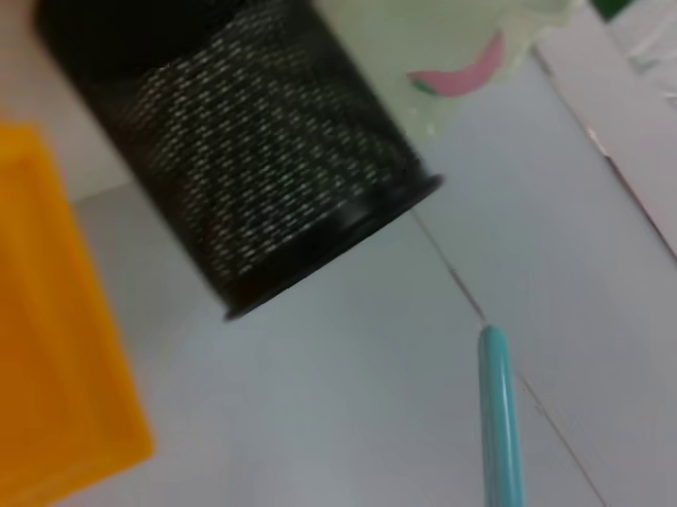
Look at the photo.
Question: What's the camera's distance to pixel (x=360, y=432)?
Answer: about 39.5 centimetres

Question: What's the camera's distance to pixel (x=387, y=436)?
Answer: about 40.7 centimetres

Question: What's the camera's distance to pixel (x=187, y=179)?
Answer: about 17.2 centimetres

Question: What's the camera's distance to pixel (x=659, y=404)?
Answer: about 62.6 centimetres

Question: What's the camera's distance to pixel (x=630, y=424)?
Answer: about 58.2 centimetres

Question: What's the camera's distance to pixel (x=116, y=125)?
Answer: about 18.0 centimetres

